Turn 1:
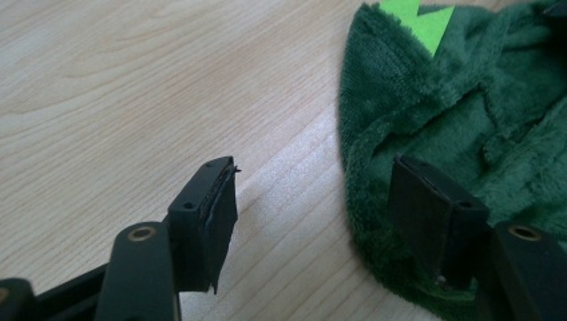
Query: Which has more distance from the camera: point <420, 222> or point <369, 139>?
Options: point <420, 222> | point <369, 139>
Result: point <369, 139>
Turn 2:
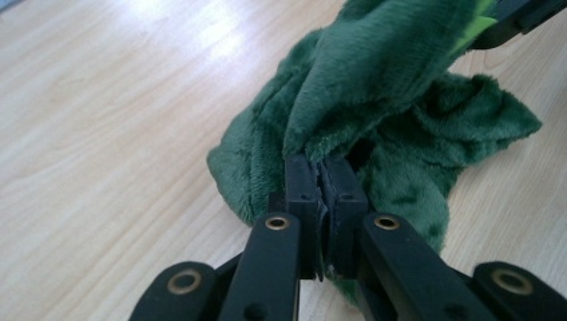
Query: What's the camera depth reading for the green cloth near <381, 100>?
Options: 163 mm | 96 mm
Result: 96 mm
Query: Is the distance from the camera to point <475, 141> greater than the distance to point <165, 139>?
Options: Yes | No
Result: No
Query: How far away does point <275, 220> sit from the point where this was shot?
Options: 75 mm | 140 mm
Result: 75 mm
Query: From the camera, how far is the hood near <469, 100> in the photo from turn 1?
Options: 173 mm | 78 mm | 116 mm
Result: 116 mm
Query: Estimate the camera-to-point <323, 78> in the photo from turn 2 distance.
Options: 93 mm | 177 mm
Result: 93 mm
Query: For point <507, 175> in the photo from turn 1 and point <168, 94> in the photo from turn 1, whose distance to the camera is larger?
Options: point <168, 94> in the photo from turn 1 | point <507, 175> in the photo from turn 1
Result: point <168, 94> in the photo from turn 1
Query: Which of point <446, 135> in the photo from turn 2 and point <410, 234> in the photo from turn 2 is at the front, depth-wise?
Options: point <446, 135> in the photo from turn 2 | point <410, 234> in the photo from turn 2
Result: point <410, 234> in the photo from turn 2
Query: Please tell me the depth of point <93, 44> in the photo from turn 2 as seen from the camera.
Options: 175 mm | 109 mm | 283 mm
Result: 283 mm
